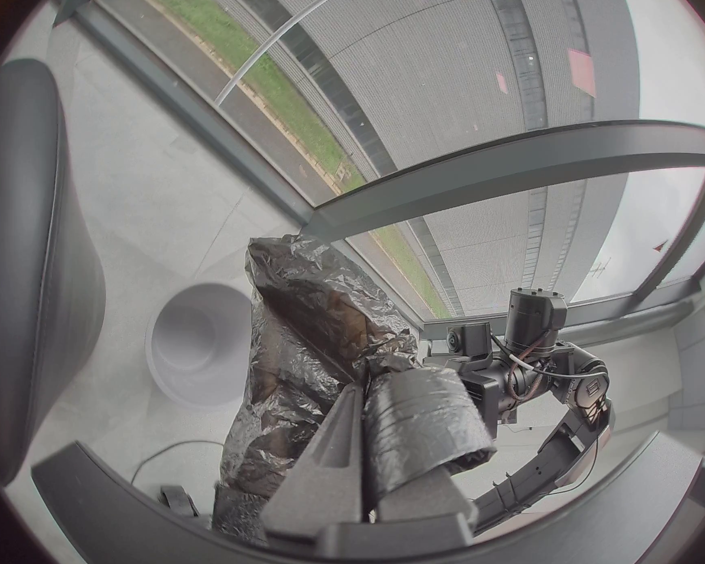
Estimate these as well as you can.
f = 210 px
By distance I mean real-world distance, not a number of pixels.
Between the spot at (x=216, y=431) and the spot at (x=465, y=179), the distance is 101 centimeters.
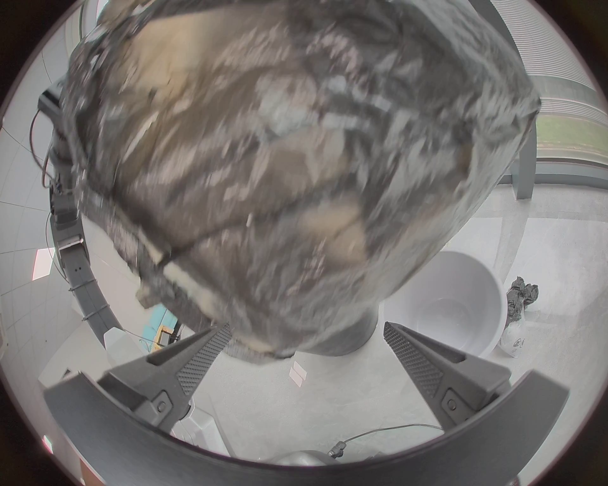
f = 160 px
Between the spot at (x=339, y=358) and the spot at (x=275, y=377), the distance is 34 centimeters.
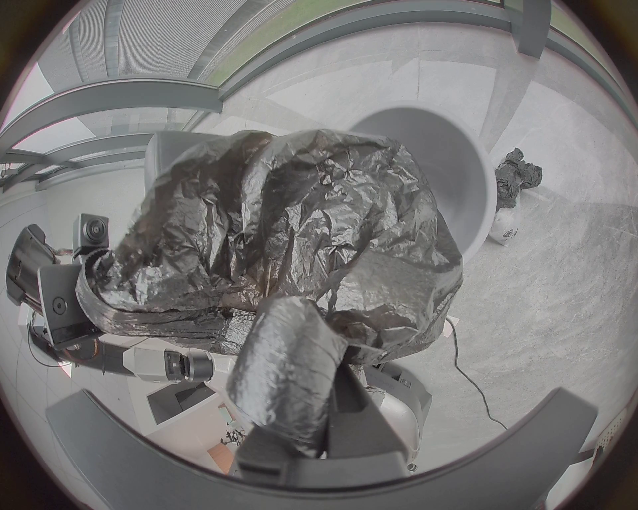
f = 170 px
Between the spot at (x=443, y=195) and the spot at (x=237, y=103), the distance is 112 centimeters.
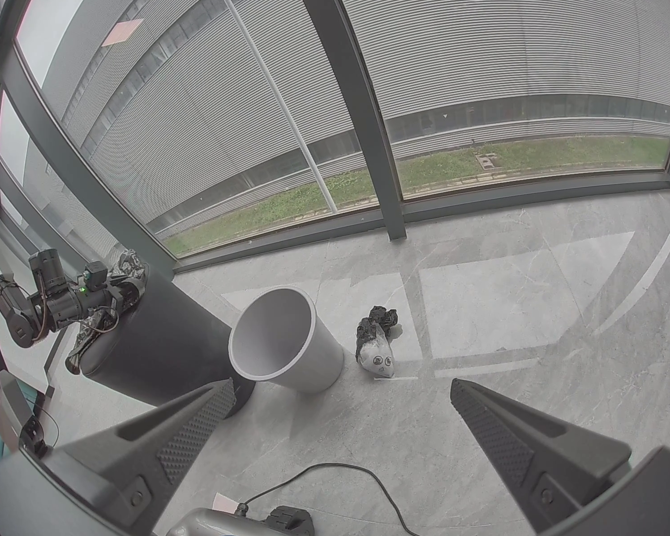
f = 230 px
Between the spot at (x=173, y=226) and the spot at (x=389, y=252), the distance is 116 centimeters.
